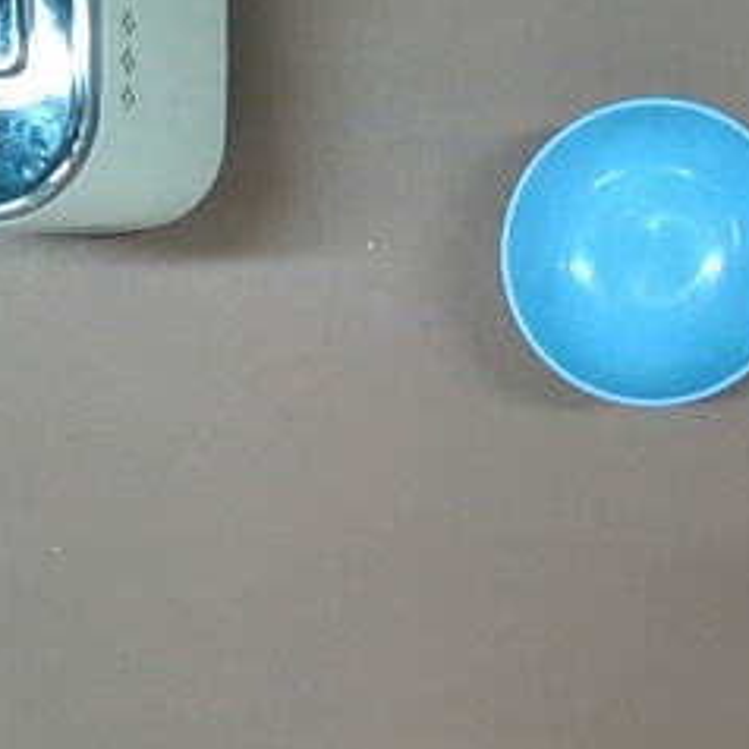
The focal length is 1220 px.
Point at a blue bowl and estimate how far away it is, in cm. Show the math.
Location: (653, 234)
Opposite edges: (654, 99), (654, 404)
Size in pixels = 404 − 99 = 305 px
Physical size ≈ 13.9 cm
Distance from the camera = focal length × physical size / size in pixels = 1220 × 13.9 / 305 = 55.6 cm
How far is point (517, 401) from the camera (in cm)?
61.1
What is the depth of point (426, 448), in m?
0.615
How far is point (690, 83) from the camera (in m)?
0.583
